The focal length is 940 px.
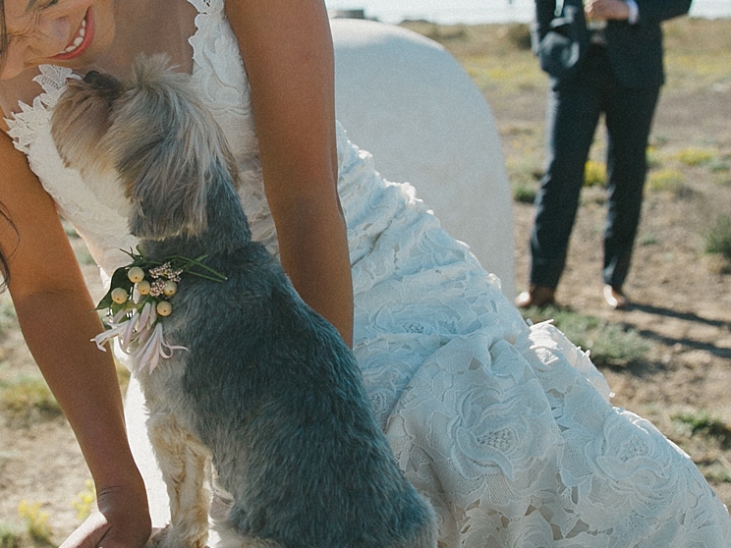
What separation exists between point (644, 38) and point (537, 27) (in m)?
0.79

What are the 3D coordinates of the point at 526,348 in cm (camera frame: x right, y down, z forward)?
(36, 17, 235)

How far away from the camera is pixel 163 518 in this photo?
7.58 ft

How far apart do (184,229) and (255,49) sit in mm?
539

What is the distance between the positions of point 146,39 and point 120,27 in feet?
0.26

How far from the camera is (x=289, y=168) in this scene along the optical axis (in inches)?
91.0

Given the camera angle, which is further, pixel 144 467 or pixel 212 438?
pixel 144 467

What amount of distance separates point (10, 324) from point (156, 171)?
4618mm

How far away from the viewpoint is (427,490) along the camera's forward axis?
7.12ft

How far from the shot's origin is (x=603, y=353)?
583cm

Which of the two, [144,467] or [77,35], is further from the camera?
[144,467]

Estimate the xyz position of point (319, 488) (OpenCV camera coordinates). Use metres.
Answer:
(-0.10, 0.39, 1.80)

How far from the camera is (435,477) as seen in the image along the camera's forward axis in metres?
2.15

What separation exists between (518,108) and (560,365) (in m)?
15.5

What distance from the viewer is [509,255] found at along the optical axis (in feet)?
17.4

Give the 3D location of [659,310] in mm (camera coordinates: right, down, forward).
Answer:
(1970, 222, 6968)

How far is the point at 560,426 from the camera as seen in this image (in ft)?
7.24

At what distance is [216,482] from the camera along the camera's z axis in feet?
6.78

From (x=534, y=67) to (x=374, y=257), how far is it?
25.1 metres

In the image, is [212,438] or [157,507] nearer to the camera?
[212,438]

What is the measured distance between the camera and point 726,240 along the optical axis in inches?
309
